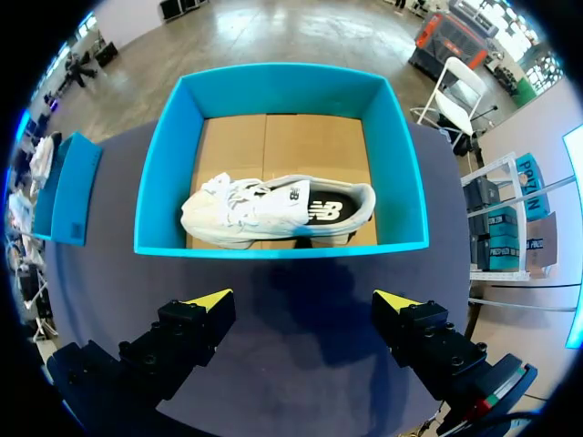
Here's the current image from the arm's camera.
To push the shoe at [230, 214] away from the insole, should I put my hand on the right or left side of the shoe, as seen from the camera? right
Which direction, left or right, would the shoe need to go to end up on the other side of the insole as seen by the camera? right
